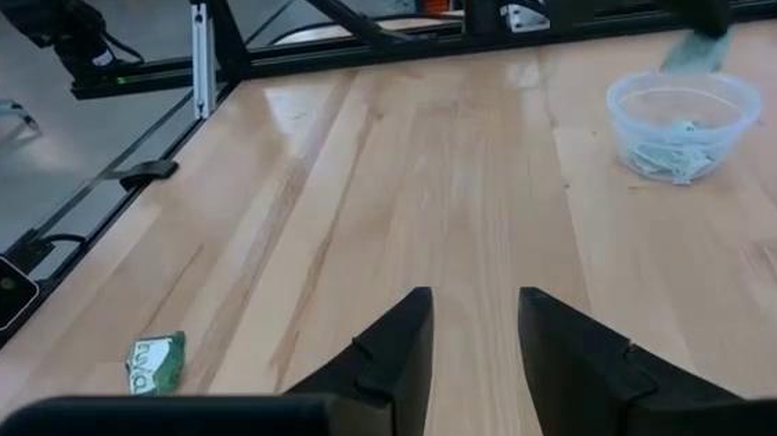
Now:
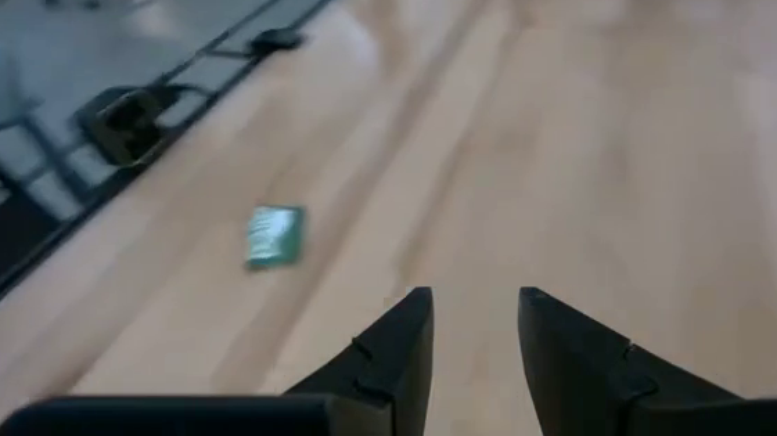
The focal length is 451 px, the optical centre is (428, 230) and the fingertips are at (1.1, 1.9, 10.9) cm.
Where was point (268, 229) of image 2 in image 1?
[145, 363]
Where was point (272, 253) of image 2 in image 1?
[149, 387]
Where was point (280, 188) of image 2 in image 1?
[158, 318]
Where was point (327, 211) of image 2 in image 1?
[204, 333]
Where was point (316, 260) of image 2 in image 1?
[198, 381]
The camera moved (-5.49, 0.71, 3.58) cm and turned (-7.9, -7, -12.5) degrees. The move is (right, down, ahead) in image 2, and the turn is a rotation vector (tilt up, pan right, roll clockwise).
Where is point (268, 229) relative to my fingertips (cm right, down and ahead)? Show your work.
Same point in image 1: (145, 363)
Lens distortion: small
Corrected for the turn = (145, 363) rotated by (7.9, 7, 12.5) degrees = (208, 239)
Parallax in x = 208 - 268 = -60 px
Pixels from centre = 208 - 428 = -220 px
Depth = (focal length × move right - pixels from centre × move ahead) / parallax = (451 × (-5.49) - (-220) × 3.58) / (-60) = (-2475.99 - (-787.6)) / (-60) = -1688.39 / (-60) = 28.1 cm
Right of the camera = (x - centre x) × depth / focal length = (268 - 428) × 28.1 / 451 = -10.0 cm
Down from the camera = (y - centre y) × depth / focal length = (229 - 230) × 28.1 / 451 = -0.1 cm
Offset = (right, down, depth) - fingertips = (-10.0, -0.1, 28.1) - (1.1, 1.9, 10.9) = (-11.1, -2.0, 17.2) cm
If I closed now, would that point be between the fingertips? no
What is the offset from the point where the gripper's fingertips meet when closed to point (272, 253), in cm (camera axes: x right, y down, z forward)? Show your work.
Same point in image 1: (149, 387)
Lens distortion: small
Corrected for the turn = (149, 387) rotated by (7.9, 7, 12.5) degrees = (208, 261)
Parallax in x = 208 - 272 = -64 px
Pixels from centre = 208 - 428 = -220 px
Depth = (focal length × move right - pixels from centre × move ahead) / parallax = (451 × (-5.49) - (-220) × 3.58) / (-64) = (-2475.99 - (-787.6)) / (-64) = -1688.39 / (-64) = 26.4 cm
Right of the camera = (x - centre x) × depth / focal length = (272 - 428) × 26.4 / 451 = -9.1 cm
Down from the camera = (y - centre y) × depth / focal length = (253 - 230) × 26.4 / 451 = 1.3 cm
Offset = (right, down, depth) - fingertips = (-9.1, 1.3, 26.4) - (1.1, 1.9, 10.9) = (-10.2, -0.6, 15.5) cm
If I closed now, would that point be between the fingertips? no
